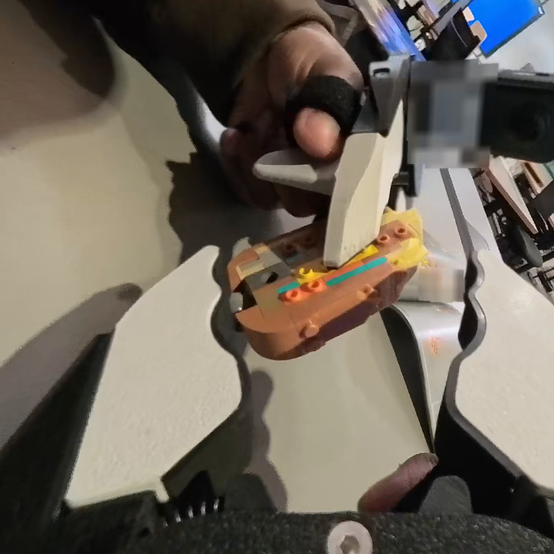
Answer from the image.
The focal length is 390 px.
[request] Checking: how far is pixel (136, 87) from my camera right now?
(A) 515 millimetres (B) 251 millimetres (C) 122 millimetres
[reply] (B)
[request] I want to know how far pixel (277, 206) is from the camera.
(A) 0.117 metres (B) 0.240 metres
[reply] (B)
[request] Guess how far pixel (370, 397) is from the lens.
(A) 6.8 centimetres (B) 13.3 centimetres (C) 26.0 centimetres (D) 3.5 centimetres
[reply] (C)
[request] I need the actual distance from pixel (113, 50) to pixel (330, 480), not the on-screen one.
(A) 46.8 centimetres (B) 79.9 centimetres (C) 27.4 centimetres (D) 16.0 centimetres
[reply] (C)
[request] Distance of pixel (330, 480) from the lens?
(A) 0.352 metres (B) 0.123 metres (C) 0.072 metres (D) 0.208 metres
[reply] (D)
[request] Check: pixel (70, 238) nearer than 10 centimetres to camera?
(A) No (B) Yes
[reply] (A)
